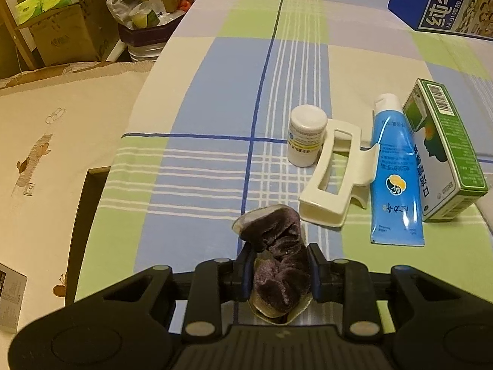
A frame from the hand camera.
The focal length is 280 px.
**Looking from the camera, where would a wedge on the dark purple velvet scrunchie stop it from drifting sideways into the blue tube, right or left?**
right

**Looking at a see-through print of this image from the printed side, is the dark purple velvet scrunchie to the right or left of the blue tube?**
left

**If a photographer sorted just the dark purple velvet scrunchie and the blue tube into near and far layers, would the blue tube go in the background or the foreground?**
the background

